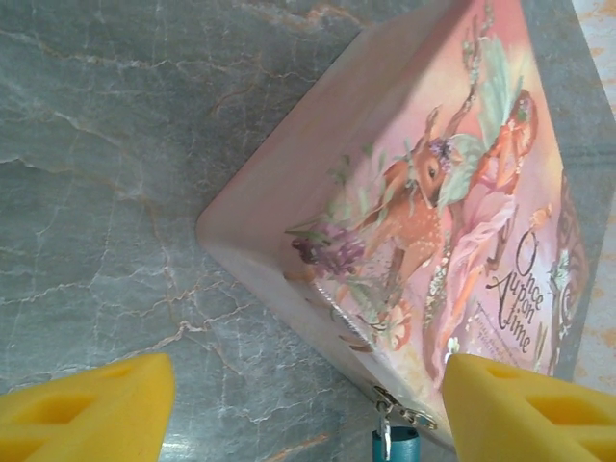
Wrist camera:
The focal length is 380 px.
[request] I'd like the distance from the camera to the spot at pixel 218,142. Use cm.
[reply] approximately 18.2 cm
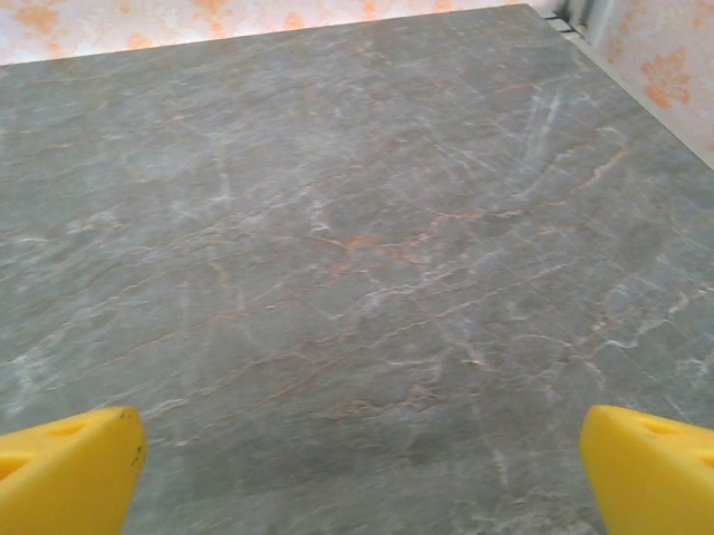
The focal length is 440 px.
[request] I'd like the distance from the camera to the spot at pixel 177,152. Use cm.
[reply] approximately 27.5 cm
